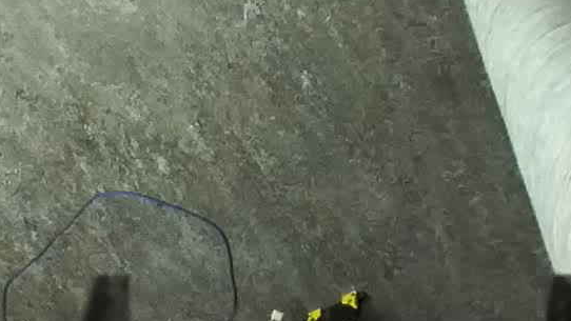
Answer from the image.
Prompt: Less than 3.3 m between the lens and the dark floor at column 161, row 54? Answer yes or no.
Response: yes

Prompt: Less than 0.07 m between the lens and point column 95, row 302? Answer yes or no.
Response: no

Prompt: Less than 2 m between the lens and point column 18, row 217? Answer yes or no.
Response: yes

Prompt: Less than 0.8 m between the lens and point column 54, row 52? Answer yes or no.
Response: no

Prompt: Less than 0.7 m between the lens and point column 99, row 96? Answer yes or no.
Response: no

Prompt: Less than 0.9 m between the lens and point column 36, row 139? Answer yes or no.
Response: no

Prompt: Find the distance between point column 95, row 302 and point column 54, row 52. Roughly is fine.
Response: 1.4 m

